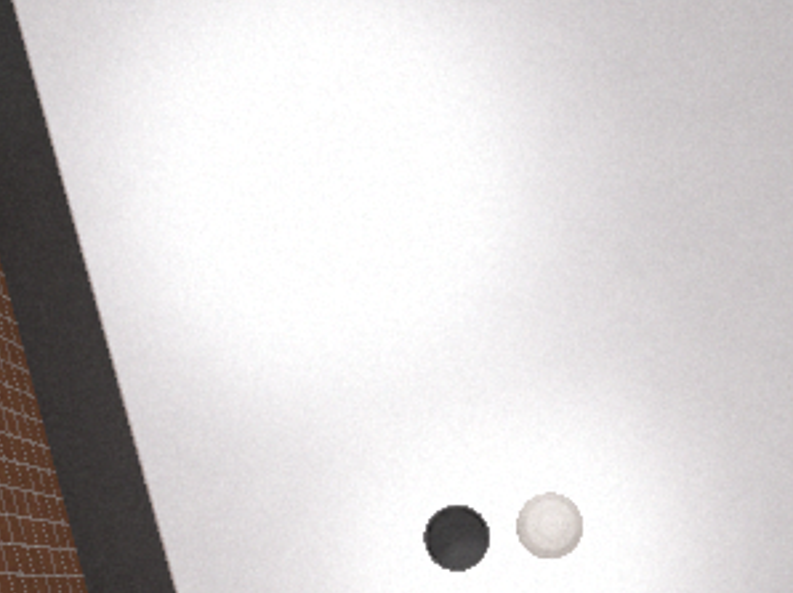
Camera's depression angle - 75 deg
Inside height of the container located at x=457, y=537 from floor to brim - 32 millimetres
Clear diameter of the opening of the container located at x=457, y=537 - 38 millimetres
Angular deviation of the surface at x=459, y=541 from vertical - 90 deg
